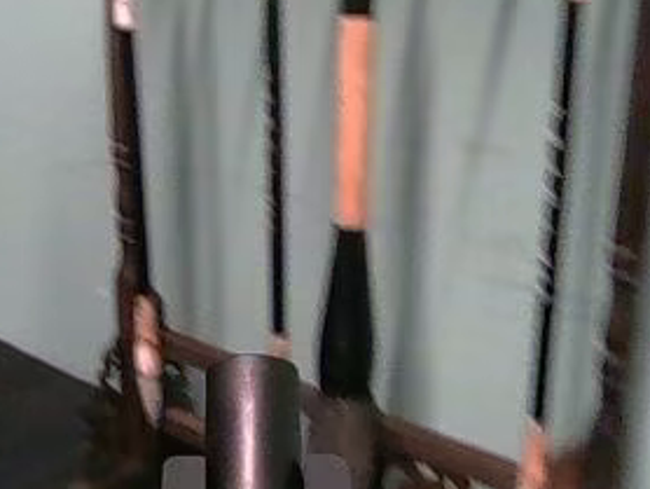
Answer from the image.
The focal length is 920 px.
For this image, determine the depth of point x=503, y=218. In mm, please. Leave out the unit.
405
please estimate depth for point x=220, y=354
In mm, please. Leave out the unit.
459
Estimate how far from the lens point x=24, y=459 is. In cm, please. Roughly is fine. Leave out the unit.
55
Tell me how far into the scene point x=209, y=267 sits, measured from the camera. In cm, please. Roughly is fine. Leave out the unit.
53
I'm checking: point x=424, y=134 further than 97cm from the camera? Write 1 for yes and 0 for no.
0
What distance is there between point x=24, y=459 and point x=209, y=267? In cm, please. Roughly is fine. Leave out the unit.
17
